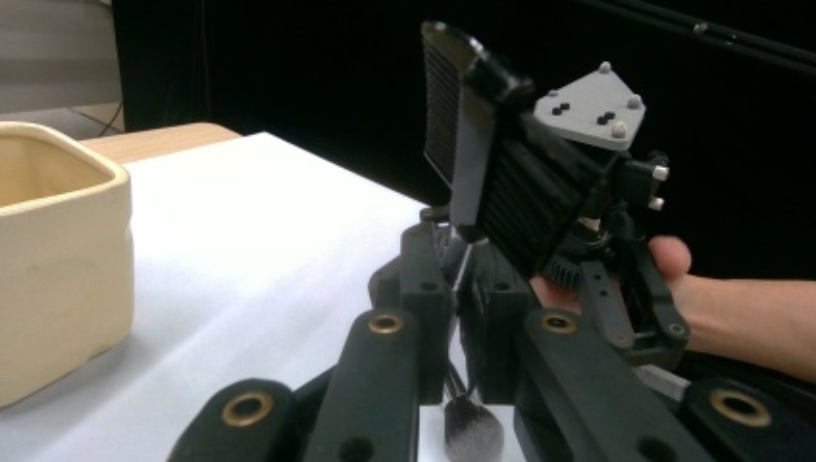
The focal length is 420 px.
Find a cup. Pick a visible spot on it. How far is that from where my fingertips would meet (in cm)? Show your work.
Where the fingertips would meet: at (444, 259), depth ~ 11.4 cm
Cup: at (58, 260), depth ~ 18.2 cm
Forward = object depth - fingertip depth = 18.2 - 11.4 = 6.8 cm
Right of the fingertips ~ -16.4 cm
Down from the fingertips ~ 0.5 cm
Distance = sqrt(forward**2 + right**2 + down**2) = sqrt(6.8**2 + (-16.4)**2 + 0.5**2) = 17.8 cm
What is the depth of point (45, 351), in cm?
19.7
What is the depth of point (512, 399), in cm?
8.1
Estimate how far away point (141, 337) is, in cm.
25.3
